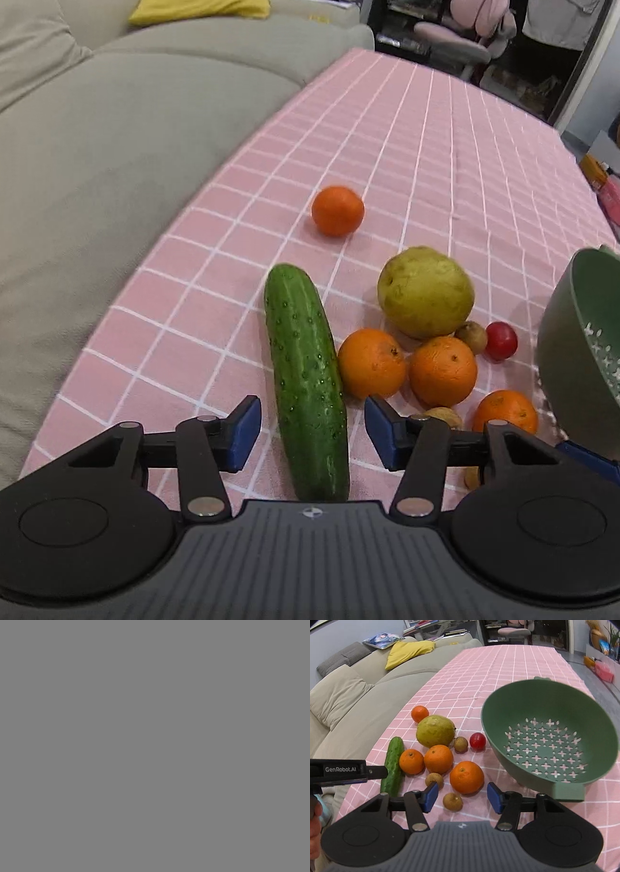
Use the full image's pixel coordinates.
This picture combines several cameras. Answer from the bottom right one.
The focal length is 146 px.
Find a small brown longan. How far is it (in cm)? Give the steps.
Position in the image: (452, 801)
Endpoints: (442, 799), (463, 804)
Apparent size = √((463 − 442)² + (804 − 799)²) = 22 px
Real size ≈ 2.7 cm
Distance = focal length × real size / apparent size = 146 × 2.7 / 22 = 17.9 cm
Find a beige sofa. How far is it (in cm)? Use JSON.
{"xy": [358, 701], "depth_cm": 65.5}
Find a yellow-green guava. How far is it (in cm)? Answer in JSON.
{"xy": [435, 731], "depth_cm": 22.9}
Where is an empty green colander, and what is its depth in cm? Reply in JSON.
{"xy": [550, 740], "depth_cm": 21.7}
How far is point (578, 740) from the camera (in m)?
0.192
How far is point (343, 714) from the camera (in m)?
0.587
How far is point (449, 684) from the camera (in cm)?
45.0
